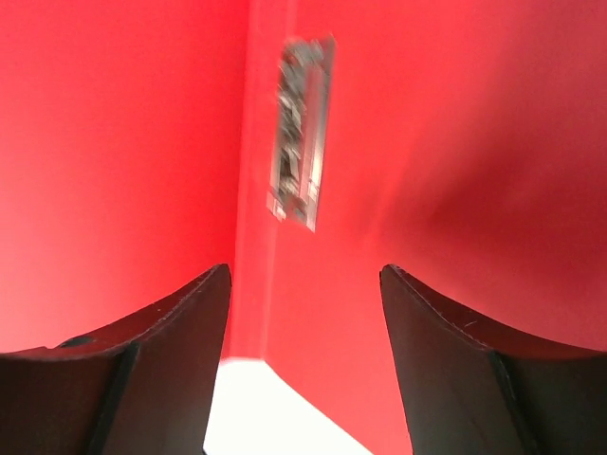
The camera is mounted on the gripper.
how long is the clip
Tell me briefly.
It's 9.4 centimeters long.
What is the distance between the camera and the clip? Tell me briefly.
Estimated at 19.7 centimeters.
